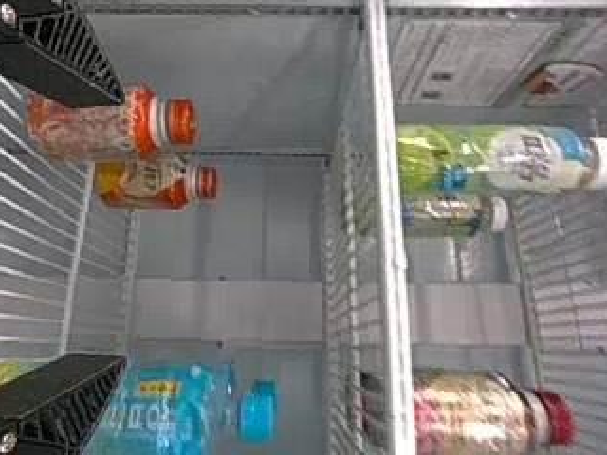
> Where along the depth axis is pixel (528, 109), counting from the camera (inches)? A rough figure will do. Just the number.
20
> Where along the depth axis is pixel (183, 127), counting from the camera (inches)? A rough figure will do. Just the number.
13
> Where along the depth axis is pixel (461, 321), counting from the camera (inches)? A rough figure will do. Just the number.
23
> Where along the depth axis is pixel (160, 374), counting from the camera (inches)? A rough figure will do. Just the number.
11
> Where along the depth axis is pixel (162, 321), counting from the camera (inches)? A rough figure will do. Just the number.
22
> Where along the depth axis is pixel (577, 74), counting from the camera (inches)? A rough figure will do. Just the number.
18
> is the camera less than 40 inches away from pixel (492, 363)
Yes.
